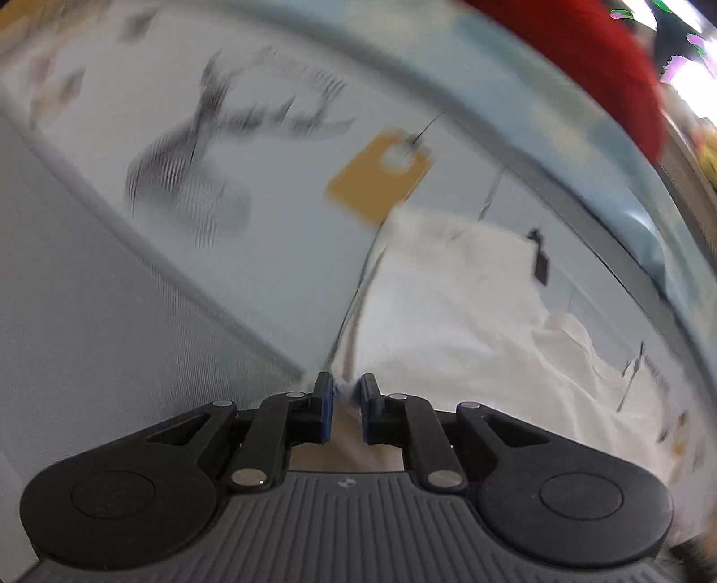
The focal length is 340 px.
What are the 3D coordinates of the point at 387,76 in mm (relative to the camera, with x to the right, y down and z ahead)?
(43, -257, 320)

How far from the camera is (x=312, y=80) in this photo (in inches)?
11.33

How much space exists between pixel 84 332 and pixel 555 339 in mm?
345

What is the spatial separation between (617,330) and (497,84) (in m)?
0.347

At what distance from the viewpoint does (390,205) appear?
0.258 metres

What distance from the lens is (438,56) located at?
34.1 centimetres

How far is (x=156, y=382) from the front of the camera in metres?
0.175

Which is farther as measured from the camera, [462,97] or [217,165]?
[462,97]

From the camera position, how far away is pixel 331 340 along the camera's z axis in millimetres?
213

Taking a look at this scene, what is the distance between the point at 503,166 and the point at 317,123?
202 millimetres

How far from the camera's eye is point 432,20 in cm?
35.4

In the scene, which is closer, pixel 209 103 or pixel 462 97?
pixel 209 103

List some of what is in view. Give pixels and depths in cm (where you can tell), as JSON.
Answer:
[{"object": "white garment", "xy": [453, 305]}, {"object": "smeared grey striped motif", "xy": [188, 180], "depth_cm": 22.2}, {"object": "pale blue printed sheet", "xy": [287, 251], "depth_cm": 22.4}, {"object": "mustard tag motif", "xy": [381, 175], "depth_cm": 26.6}, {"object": "printed mat", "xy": [278, 189], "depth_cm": 23.8}]

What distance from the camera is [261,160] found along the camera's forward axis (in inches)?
9.55

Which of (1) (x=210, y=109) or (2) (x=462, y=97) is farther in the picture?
(2) (x=462, y=97)

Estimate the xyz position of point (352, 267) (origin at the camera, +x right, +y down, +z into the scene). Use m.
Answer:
(0.001, -0.022, 0.233)

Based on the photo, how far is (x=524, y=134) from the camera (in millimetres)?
342

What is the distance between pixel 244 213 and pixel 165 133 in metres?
0.116
